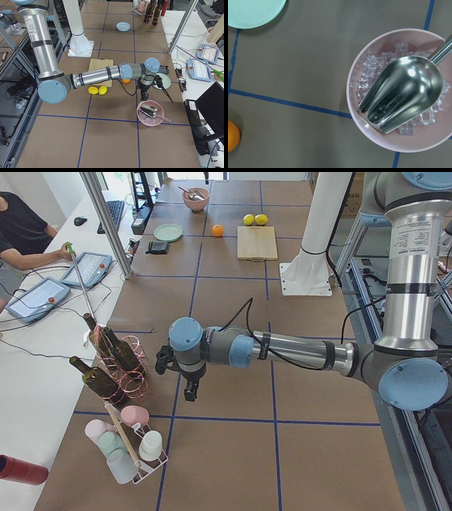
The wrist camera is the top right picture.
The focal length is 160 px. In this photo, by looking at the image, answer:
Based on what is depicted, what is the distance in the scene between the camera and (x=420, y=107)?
26.7 centimetres

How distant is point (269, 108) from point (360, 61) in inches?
8.96

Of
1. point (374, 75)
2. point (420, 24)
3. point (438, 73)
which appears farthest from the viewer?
point (420, 24)

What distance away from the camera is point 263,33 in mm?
358

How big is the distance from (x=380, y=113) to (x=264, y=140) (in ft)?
0.869

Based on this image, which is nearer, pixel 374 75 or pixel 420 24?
pixel 374 75

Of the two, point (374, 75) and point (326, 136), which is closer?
point (374, 75)

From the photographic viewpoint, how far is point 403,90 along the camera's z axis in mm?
267

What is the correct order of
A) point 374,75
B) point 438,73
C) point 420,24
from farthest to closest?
point 420,24
point 374,75
point 438,73

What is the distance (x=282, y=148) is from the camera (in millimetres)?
364

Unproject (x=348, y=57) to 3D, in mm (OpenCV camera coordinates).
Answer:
(17, -57, 355)

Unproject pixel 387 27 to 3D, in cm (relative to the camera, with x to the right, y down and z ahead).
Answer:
(10.3, -12.1, 35.1)

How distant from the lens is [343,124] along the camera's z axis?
36.0 centimetres

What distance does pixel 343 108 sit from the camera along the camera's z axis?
0.359m

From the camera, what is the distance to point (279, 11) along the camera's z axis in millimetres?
350

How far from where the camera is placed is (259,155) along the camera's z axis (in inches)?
14.38

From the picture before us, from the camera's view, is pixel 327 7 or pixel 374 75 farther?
pixel 327 7

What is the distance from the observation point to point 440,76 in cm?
25.0

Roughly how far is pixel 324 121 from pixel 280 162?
138 mm

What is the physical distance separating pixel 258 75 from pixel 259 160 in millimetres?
192

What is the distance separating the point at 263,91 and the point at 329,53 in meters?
0.170

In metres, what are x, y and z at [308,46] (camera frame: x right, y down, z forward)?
(-0.070, -0.081, 0.356)

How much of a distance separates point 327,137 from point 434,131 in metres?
0.213
